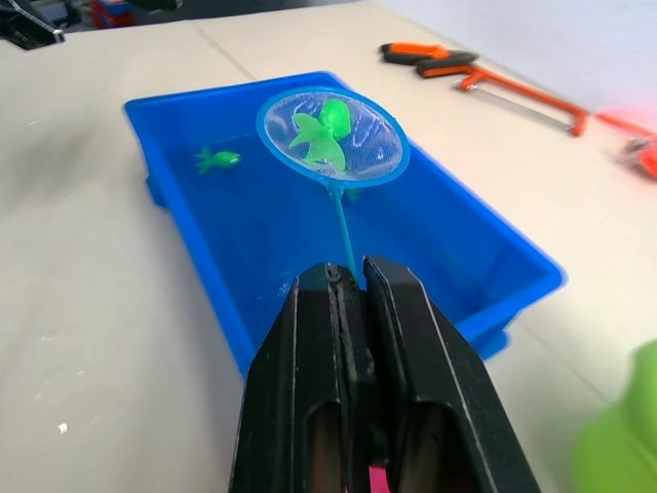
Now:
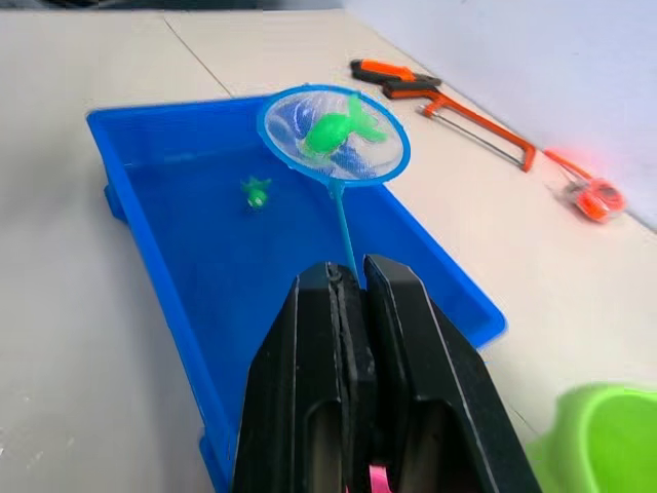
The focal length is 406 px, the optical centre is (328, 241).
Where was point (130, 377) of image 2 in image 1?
[172, 347]
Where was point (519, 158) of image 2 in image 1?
[570, 123]
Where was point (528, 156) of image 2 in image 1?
[578, 121]
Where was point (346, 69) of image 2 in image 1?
[376, 53]
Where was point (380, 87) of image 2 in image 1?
[413, 68]
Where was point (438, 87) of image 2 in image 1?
[475, 62]
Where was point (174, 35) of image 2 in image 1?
[206, 39]
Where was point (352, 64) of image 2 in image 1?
[382, 48]
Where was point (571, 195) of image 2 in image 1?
[631, 156]
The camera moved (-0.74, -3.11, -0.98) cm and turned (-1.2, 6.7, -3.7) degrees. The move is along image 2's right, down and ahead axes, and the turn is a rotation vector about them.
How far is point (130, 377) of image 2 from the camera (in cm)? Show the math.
Match in image 1: (172, 347)
Lens distortion: small
Corrected for the turn = (172, 347) rotated by (1.2, -6.7, 3.7) degrees = (109, 331)
Parallax in y = 331 - 377 = -46 px
Pixels from centre = 331 - 241 = 90 px
Depth = (focal length * move down - pixels from centre * move ahead) / parallax = (406 * (-3.11) - 90 * (-0.98)) / (-46) = (-1262.66 - (-88.2)) / (-46) = -1174.46 / (-46) = 25.5 cm
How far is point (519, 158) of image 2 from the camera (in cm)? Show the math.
Match in image 1: (570, 123)
Lens distortion: small
Corrected for the turn = (570, 123) rotated by (1.2, -6.7, 3.7) degrees = (518, 135)
Parallax in y = 135 - 158 = -23 px
Pixels from centre = 135 - 241 = -106 px
Depth = (focal length * move down - pixels from centre * move ahead) / parallax = (406 * (-3.11) - (-106) * (-0.98)) / (-23) = (-1262.66 - 103.88) / (-23) = -1366.54 / (-23) = 59.4 cm
